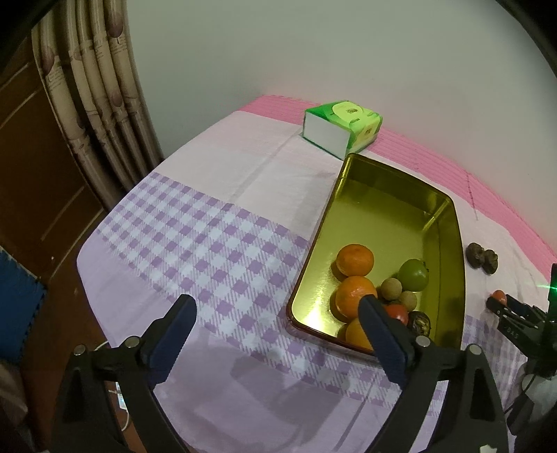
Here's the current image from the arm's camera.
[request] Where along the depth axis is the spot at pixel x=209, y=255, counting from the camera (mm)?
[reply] About 228 mm.
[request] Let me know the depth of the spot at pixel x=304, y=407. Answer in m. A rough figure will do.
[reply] Looks like 0.15 m.
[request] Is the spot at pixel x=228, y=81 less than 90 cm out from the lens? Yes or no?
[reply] Yes
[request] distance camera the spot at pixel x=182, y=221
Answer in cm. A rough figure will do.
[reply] That's 25 cm.
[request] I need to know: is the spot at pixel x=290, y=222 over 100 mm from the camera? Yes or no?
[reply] Yes
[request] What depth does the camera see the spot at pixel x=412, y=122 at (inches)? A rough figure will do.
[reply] Close to 15 in.
